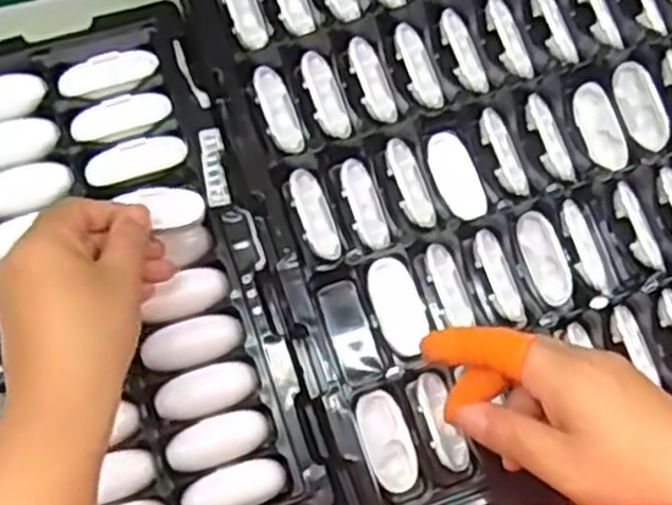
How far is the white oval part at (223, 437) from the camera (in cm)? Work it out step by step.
Endpoints: (167, 460), (268, 420)
True size ~ 6.6 cm
Apparent size = sqrt((268 - 167)**2 + (460 - 420)**2) = 109 px
Focal length ~ 850 px
Distance = focal length * true size / apparent size = 850 * 6.6 / 109 = 51.5 cm
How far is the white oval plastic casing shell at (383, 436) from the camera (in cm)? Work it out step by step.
Endpoints: (369, 392), (403, 493)
True size ~ 6.2 cm
Apparent size = sqrt((403 - 369)**2 + (493 - 392)**2) = 107 px
Distance = focal length * true size / apparent size = 850 * 6.2 / 107 = 49.3 cm
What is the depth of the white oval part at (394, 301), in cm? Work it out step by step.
Endpoints: (383, 258), (416, 356)
True size ~ 6.2 cm
Apparent size = sqrt((416 - 383)**2 + (356 - 258)**2) = 103 px
Distance = focal length * true size / apparent size = 850 * 6.2 / 103 = 51.2 cm
